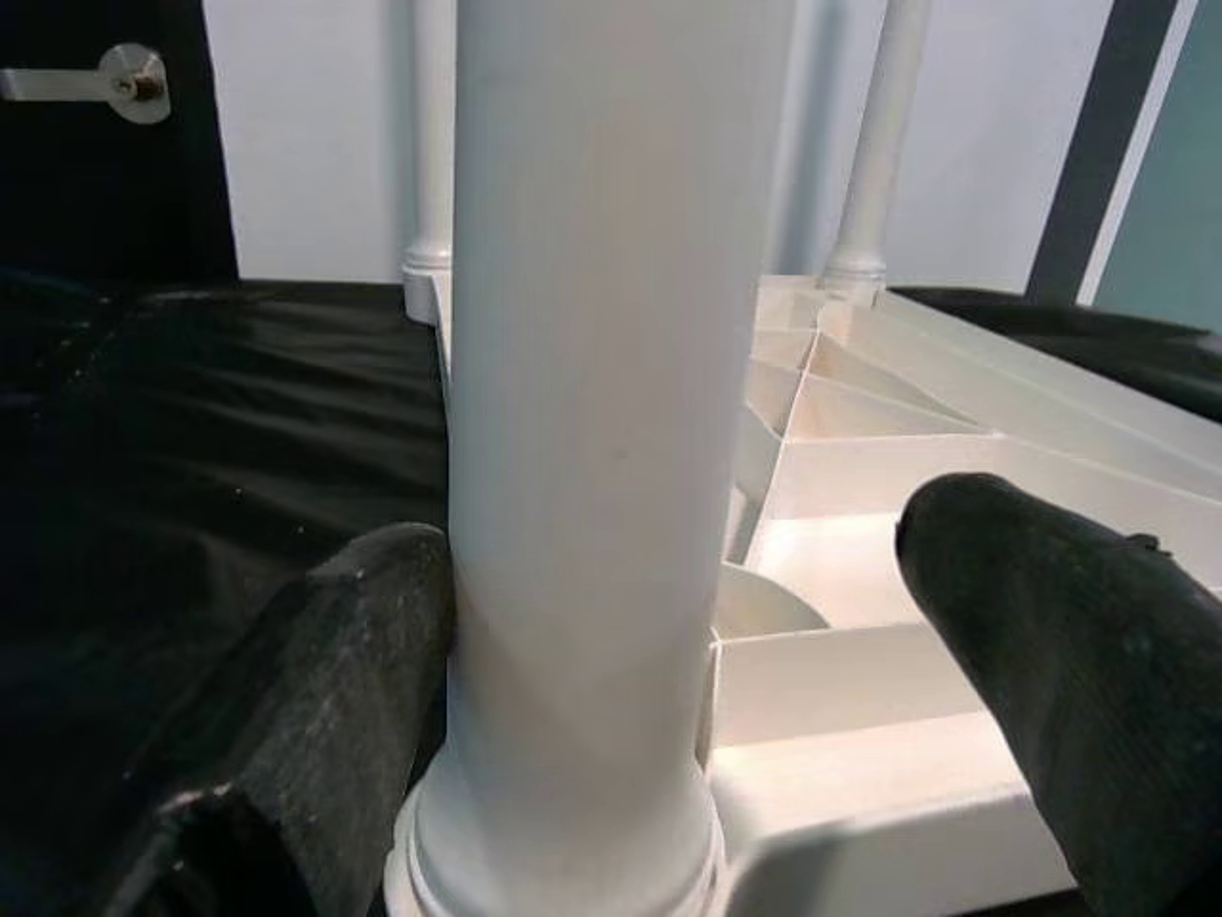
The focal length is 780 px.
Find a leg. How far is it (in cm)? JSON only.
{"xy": [611, 383], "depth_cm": 8.1}
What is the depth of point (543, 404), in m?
0.083
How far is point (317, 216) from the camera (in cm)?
65.2
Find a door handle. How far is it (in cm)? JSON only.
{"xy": [96, 81], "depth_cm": 60.6}
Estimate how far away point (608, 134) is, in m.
0.074
